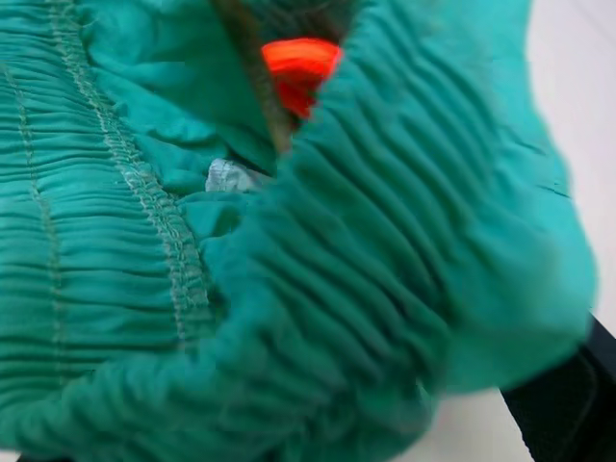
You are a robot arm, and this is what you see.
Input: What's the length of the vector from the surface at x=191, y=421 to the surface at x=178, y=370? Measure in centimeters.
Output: 0.9
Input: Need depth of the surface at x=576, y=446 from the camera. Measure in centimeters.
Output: 6.2
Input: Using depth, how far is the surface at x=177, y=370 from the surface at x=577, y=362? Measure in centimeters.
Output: 6.9
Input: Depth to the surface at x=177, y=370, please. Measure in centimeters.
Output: 7.0
